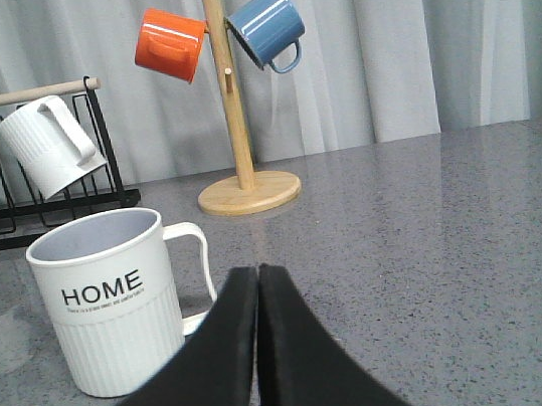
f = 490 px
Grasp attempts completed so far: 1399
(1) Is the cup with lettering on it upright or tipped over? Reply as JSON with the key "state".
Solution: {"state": "upright"}
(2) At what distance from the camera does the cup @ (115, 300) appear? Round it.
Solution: The camera is 29 cm from the cup @ (115, 300).
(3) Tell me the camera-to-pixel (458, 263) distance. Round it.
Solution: I'd say 40 cm.
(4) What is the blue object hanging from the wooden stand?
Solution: A blue mug
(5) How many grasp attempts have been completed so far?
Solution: So far, 1399 grasp attempts have been completed.
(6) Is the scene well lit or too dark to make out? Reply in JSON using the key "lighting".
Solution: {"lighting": "well lit"}
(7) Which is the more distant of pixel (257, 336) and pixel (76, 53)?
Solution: Pixel (76, 53).
